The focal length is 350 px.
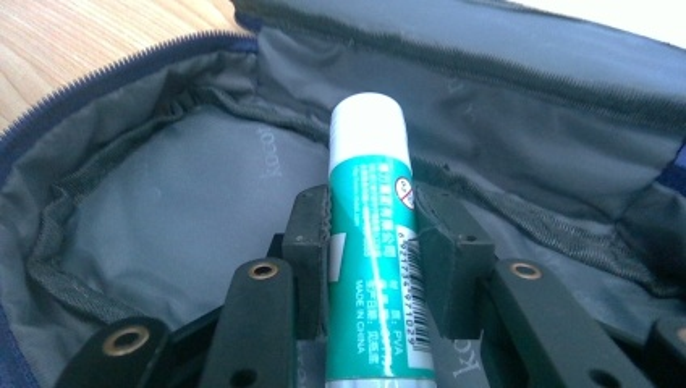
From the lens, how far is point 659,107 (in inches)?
3.96

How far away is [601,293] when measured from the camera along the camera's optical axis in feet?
0.369

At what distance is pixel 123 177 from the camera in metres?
0.135

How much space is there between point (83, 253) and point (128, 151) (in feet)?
0.144

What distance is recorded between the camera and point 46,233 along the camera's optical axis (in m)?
0.111

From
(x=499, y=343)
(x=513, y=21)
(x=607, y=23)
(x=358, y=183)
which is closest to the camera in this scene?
(x=499, y=343)

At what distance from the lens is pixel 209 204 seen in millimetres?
131

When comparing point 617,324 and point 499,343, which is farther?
point 617,324

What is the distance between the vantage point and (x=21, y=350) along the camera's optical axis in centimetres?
8.1

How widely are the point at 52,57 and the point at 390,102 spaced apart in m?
0.187

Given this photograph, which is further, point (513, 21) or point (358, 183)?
point (513, 21)

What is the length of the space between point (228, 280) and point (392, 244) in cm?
6.0

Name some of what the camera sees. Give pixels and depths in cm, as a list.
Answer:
- open pencil case [164,212]: 12.8 cm
- glue stick [372,243]: 8.6 cm

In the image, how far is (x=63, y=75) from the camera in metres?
0.181

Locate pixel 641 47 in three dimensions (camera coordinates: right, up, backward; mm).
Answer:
(114, 56, -134)

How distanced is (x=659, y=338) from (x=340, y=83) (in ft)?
0.401

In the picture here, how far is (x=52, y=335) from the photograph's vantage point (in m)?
0.091

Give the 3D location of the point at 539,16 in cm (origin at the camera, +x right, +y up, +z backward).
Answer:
(8.9, 8.0, -15.8)
